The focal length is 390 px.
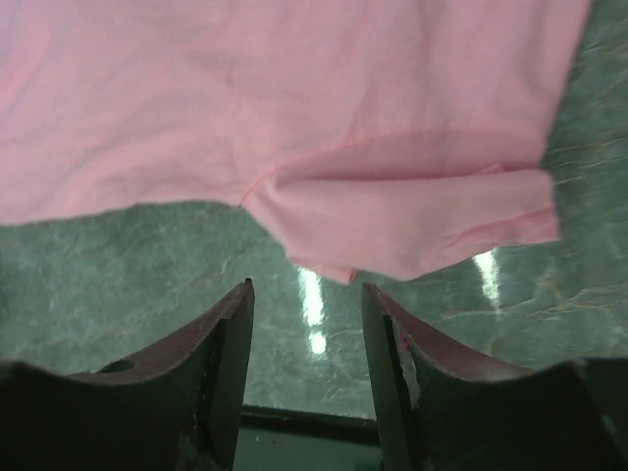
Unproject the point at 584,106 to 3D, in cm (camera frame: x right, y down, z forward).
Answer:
(15.4, -7.3, 21.4)

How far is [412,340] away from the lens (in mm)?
88

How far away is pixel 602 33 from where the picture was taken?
0.206 m

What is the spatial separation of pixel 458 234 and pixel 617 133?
0.100m

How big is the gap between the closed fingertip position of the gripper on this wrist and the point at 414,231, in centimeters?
11.8

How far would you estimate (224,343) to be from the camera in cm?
9.4

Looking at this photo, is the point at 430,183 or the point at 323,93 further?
the point at 323,93

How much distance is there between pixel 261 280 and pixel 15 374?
268mm

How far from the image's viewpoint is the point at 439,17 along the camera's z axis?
9.03 inches

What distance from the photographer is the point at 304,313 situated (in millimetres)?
294

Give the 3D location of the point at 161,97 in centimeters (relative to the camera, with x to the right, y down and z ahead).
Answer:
(-11.7, -10.8, 29.5)

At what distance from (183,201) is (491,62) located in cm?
24.1

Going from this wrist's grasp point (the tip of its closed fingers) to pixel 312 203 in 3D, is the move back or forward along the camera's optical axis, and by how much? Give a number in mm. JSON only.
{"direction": "forward", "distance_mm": 118}

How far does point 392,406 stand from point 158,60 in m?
0.299

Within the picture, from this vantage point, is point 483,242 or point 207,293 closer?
point 483,242

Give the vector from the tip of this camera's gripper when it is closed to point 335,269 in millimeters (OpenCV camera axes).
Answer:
(18, 3, 125)

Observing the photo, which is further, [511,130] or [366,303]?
[511,130]

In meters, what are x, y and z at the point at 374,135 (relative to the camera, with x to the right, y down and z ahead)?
(0.041, -0.066, 0.254)

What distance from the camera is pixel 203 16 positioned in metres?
0.274

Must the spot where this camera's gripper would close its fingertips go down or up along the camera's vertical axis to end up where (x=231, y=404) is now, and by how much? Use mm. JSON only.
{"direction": "down", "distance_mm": 24}

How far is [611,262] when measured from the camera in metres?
0.223

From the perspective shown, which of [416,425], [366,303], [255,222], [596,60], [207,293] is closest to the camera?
[416,425]

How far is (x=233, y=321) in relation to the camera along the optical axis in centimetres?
10.5

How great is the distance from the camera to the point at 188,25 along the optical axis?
10.97 inches

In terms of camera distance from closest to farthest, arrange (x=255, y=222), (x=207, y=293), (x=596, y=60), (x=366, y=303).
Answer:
1. (x=366, y=303)
2. (x=596, y=60)
3. (x=255, y=222)
4. (x=207, y=293)

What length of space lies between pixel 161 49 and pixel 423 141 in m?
0.207

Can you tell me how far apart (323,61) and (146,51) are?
142 millimetres
